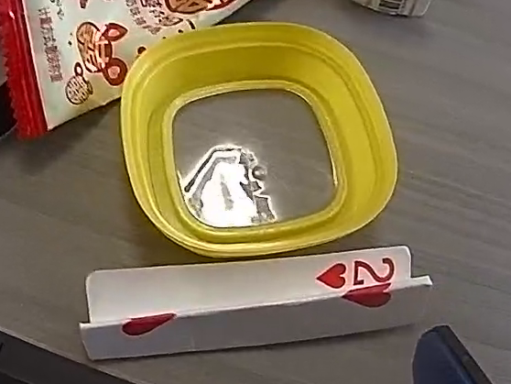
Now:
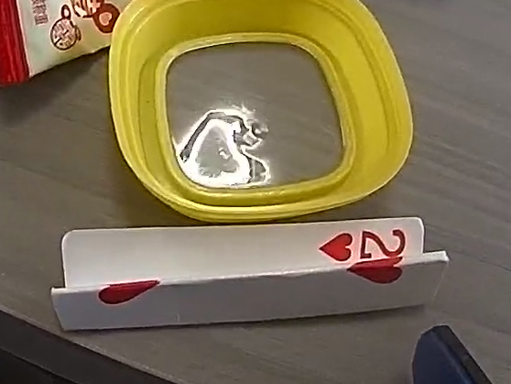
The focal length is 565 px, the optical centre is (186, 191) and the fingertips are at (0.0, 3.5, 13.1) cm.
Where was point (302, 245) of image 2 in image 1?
[301, 275]
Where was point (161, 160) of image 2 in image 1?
[171, 204]
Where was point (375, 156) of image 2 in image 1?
[364, 191]
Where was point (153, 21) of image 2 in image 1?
[158, 75]
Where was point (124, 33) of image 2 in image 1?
[132, 87]
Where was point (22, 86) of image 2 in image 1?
[41, 139]
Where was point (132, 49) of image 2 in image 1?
[140, 101]
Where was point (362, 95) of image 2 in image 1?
[351, 136]
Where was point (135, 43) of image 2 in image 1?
[143, 96]
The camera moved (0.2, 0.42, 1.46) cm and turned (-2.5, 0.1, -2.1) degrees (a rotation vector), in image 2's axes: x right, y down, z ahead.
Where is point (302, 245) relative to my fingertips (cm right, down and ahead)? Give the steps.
In image 1: (301, 275)
Lens distortion: too large to triangulate
Depth ~ 12.0 cm
Right of the camera = (x - centre x) * depth / focal length = (302 - 186) * 12.0 / 565 = 2.5 cm
Down from the camera = (y - centre y) * depth / focal length = (245 - 191) * 12.0 / 565 = 1.1 cm
From the fingertips = (right, down, depth) - fingertips = (2.5, 1.1, 12.0) - (0.0, 3.5, 13.1) = (2.5, -2.4, -1.1) cm
Between the fingers? no
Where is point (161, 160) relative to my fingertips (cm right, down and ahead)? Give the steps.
In image 1: (171, 204)
Lens distortion: small
With the camera's turn undone = (171, 204) rotated by (2.5, -0.1, 2.1) degrees = (170, 179)
Parallax in y = 179 - 160 = 19 px
Pixels from centre = 179 - 191 = -12 px
Depth = (focal length * move down - pixels from centre * move ahead) / parallax = (565 * 0.42 - (-12) * 1.46) / 19 = (237.3 - (-17.52)) / 19 = 254.82 / 19 = 13.4 cm
Right of the camera = (x - centre x) * depth / focal length = (161 - 186) * 13.4 / 565 = -0.6 cm
Down from the camera = (y - centre y) * depth / focal length = (160 - 191) * 13.4 / 565 = -0.7 cm
From the fingertips = (right, down, depth) - fingertips = (-0.6, -0.7, 13.4) - (0.0, 3.5, 13.1) = (-0.6, -4.2, 0.3) cm
Between the fingers? no
